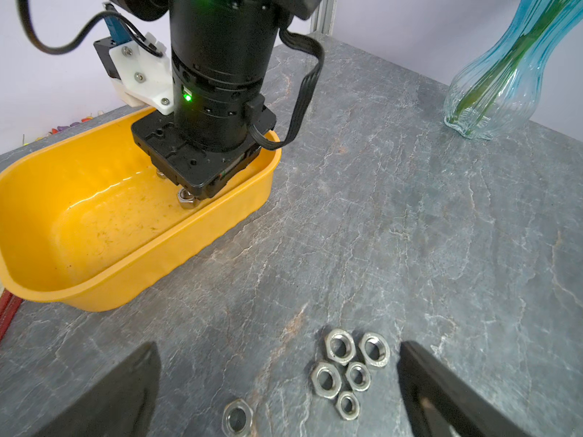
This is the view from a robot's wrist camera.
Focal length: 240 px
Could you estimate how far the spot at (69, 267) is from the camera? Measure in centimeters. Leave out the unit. 22.5
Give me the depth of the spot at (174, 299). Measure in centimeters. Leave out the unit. 22.2
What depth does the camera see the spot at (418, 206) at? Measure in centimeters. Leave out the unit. 31.4
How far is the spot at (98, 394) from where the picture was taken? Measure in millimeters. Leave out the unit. 66
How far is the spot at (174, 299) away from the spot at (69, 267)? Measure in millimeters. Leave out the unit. 110
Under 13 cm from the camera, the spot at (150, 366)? yep
